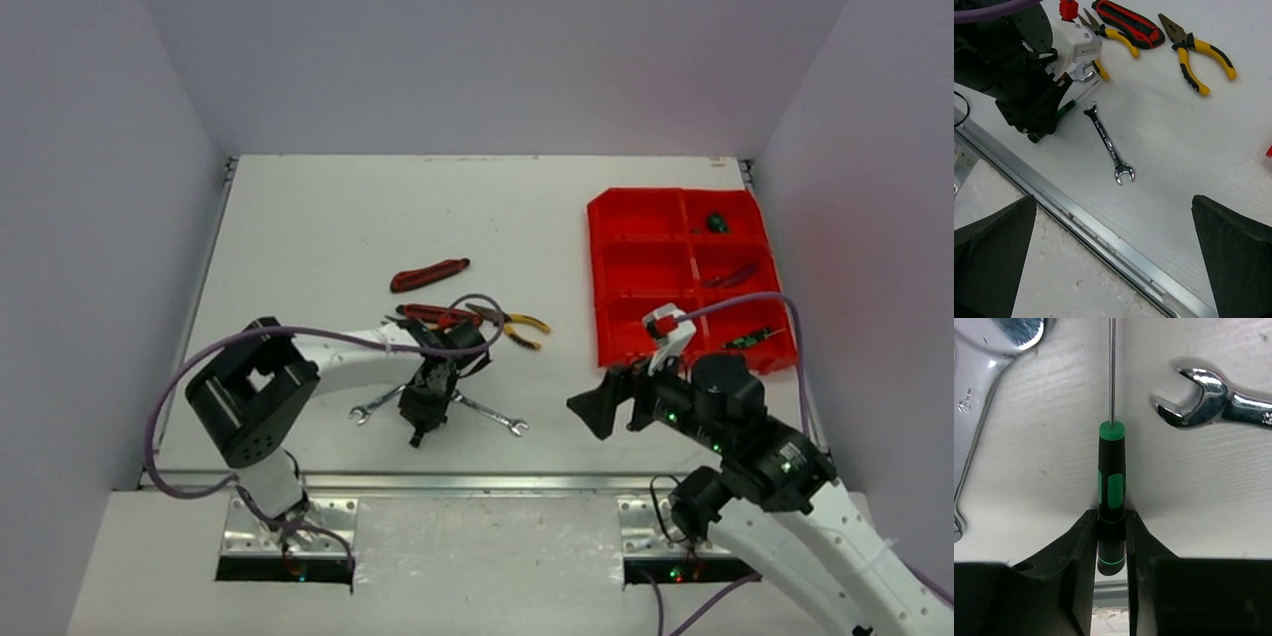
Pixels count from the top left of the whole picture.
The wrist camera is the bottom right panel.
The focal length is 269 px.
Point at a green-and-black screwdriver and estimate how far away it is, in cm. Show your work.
Location: (1111, 482)
Endpoints: (1099, 446), (1124, 447)
Size in pixels = sqrt((1124 - 1099)^2 + (447 - 446)^2) = 25 px
Real size ≈ 1.0 cm
Depth = focal length * real size / size in pixels = 269 * 1.0 / 25 = 10.8 cm
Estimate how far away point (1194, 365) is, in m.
0.09
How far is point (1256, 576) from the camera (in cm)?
3.3
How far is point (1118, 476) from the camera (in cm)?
11.8
